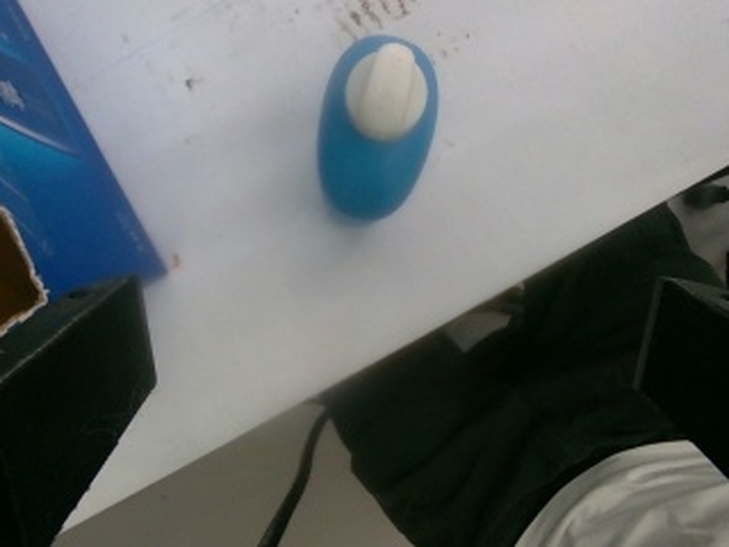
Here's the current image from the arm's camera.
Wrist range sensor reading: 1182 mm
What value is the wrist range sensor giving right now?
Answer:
The wrist range sensor reads 1182 mm.
In the real world, how long is the bottle located at (377,126)? Answer in meters. Digits only.
Answer:
0.082
How wide does the bottle located at (377,126) measure? Answer in meters. Digits only.
Answer:
0.049
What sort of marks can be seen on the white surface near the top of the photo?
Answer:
There are small brownish smudges and specks on it.
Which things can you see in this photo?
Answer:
Bottle, white tabletop, blue packaging, gripper fingers, dark fabric, cable
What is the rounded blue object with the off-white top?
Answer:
It looks like a plastic bottle with a pump or cap, seen from above.
